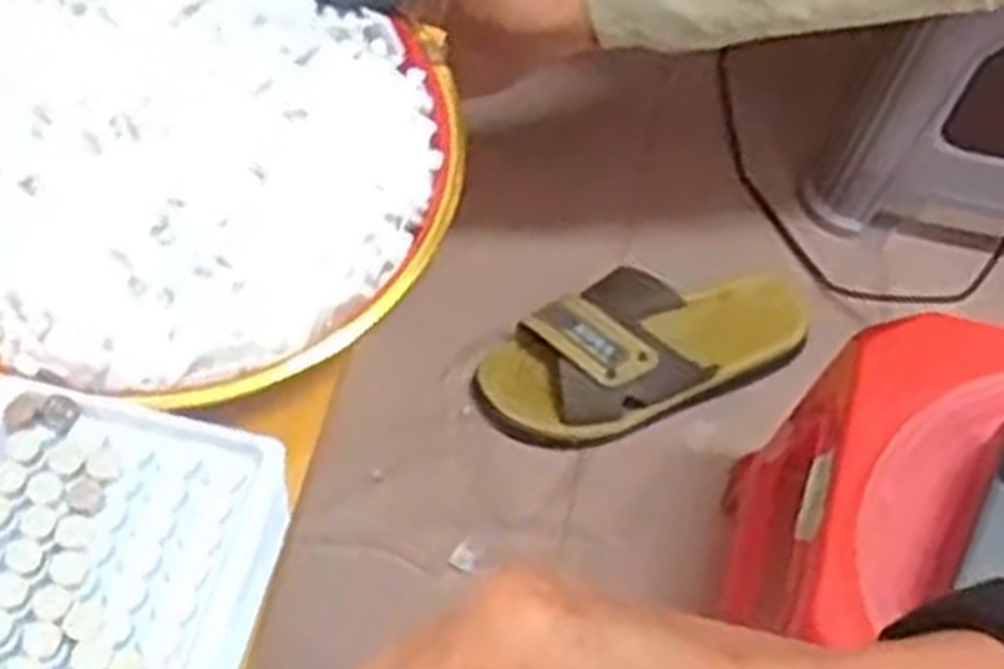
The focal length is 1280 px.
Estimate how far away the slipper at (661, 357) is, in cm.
102.9
